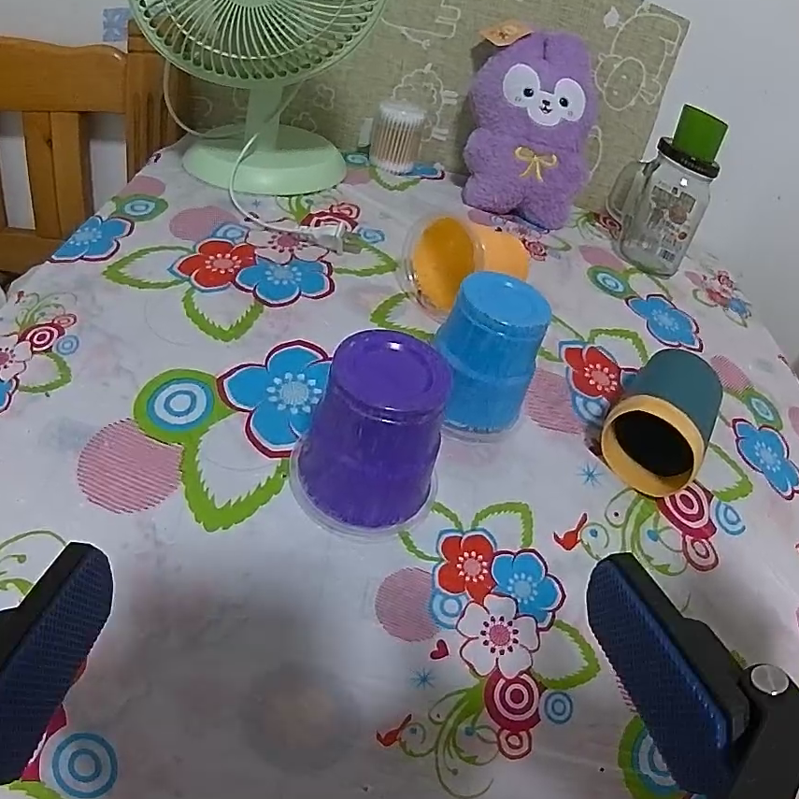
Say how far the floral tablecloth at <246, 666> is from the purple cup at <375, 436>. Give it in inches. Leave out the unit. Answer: 4.4
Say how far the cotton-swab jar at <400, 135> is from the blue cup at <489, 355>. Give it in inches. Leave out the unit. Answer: 15.8
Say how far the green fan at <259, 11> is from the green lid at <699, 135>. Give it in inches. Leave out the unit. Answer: 17.2
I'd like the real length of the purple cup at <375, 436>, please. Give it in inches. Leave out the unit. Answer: 3.8
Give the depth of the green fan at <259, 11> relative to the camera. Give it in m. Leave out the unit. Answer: 0.383
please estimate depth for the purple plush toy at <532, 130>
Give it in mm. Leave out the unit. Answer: 530
